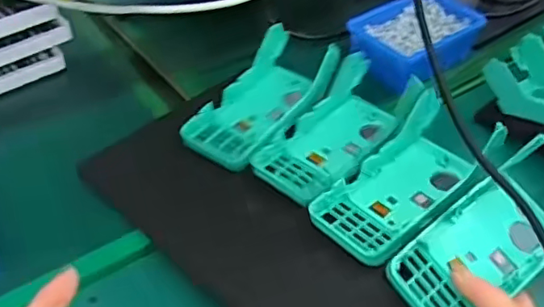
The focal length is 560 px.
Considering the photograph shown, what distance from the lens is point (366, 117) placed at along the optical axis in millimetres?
571

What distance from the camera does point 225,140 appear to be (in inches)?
21.35

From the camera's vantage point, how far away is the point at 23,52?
2.017 ft

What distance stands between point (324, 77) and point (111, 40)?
28.5 centimetres

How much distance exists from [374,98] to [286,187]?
190 millimetres

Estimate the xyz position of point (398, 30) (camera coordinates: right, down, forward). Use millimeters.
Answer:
(150, -146, 664)

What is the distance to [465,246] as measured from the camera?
43.4cm

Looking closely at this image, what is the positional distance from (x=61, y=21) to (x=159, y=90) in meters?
0.136

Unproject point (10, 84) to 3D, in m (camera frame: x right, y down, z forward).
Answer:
(-0.293, -0.077, 0.628)

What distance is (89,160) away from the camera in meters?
0.521

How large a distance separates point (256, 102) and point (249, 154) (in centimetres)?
8.8

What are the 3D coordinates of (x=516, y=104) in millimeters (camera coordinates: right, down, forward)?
(257, -51, 588)

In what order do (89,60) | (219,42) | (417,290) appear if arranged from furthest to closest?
(219,42) > (89,60) > (417,290)

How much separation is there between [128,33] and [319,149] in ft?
1.089

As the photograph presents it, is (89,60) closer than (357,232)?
No

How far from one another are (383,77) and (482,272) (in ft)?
0.878

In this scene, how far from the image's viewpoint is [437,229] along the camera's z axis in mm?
433

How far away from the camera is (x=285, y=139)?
1.772 ft

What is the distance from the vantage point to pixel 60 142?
592 millimetres

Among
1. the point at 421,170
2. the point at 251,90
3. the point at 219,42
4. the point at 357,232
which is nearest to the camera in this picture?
the point at 357,232

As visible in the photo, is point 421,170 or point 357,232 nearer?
point 357,232

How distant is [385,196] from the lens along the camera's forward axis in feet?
1.589

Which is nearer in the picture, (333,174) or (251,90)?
(333,174)
